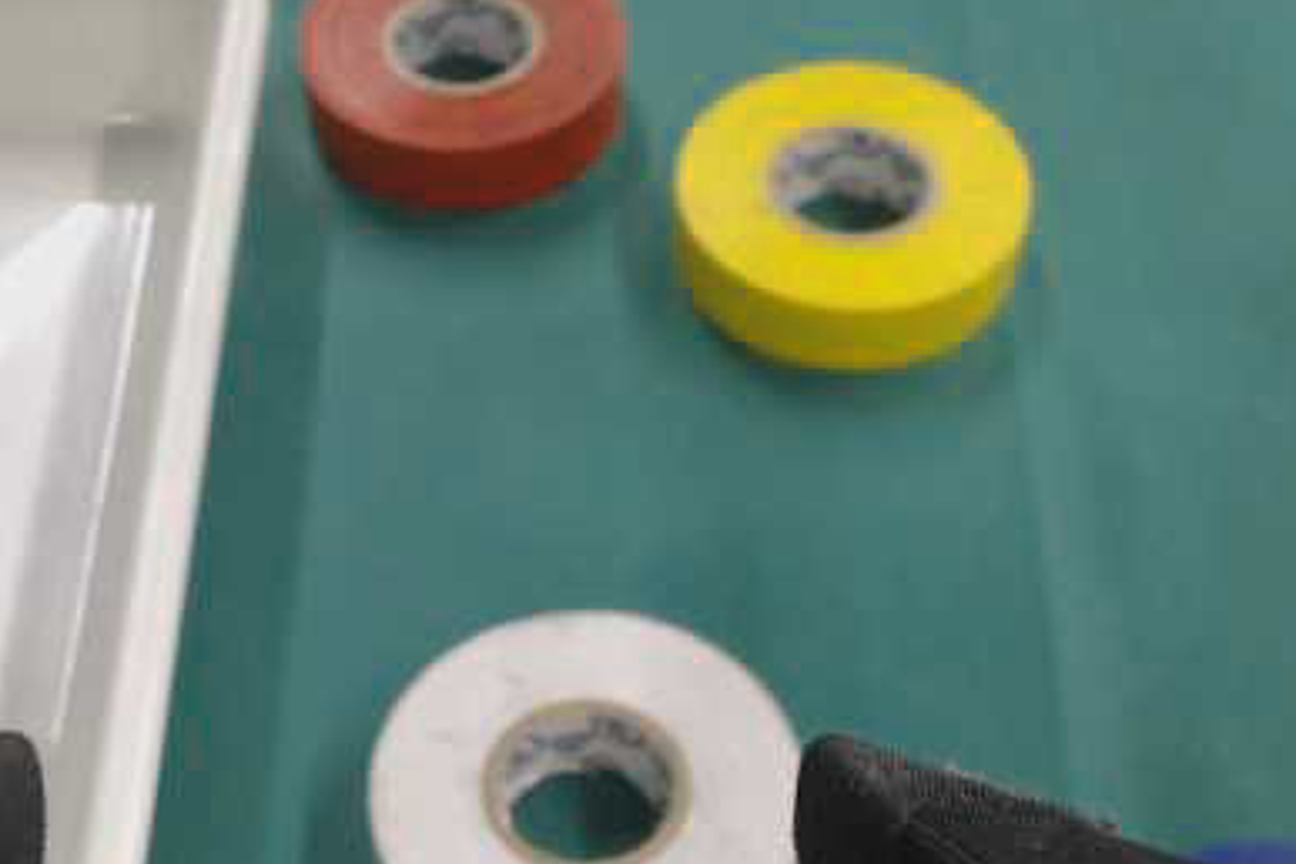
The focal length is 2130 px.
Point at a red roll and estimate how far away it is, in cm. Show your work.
Position in the image: (467, 55)
Opposite edges: (306, 72), (621, 72)
Size in pixels = 621 - 306 = 315 px
Actual size ≈ 7.0 cm
Depth = focal length × actual size / size in pixels = 2130 × 7.0 / 315 = 47.3 cm
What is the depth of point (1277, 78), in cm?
49.0
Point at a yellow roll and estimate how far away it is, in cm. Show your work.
Position in the image: (852, 195)
Opposite edges: (678, 217), (1029, 217)
Size in pixels = 1029 - 678 = 351 px
Actual size ≈ 7.3 cm
Depth = focal length × actual size / size in pixels = 2130 × 7.3 / 351 = 44.3 cm
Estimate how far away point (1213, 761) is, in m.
0.39
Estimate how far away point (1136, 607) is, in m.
0.41
